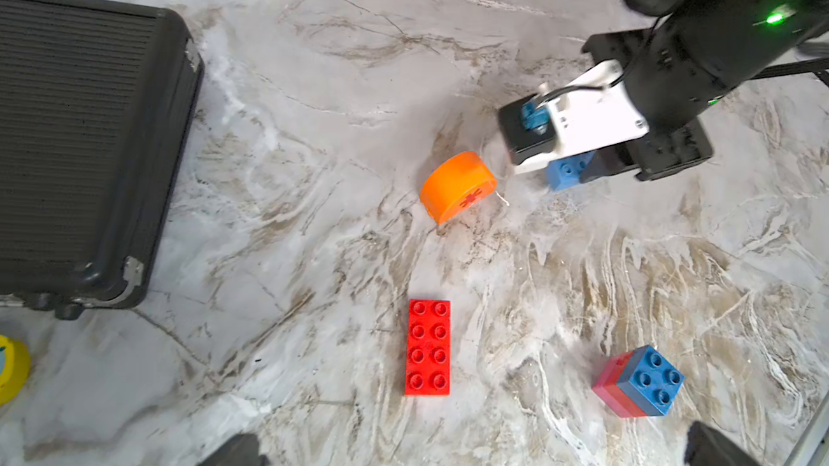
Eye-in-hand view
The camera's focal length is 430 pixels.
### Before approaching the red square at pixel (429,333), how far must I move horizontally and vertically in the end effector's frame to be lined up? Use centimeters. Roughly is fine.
3 centimetres left / 13 centimetres down.

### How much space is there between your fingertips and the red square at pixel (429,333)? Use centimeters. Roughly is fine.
23 centimetres.

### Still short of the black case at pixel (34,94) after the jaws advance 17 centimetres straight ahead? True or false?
True.

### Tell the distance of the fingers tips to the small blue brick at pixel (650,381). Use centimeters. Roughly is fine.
24 centimetres.

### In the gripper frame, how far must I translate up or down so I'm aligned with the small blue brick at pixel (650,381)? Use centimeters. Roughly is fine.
14 centimetres down.

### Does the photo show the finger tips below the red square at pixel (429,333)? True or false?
True.

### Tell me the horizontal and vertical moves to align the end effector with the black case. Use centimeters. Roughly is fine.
29 centimetres left / 2 centimetres up.

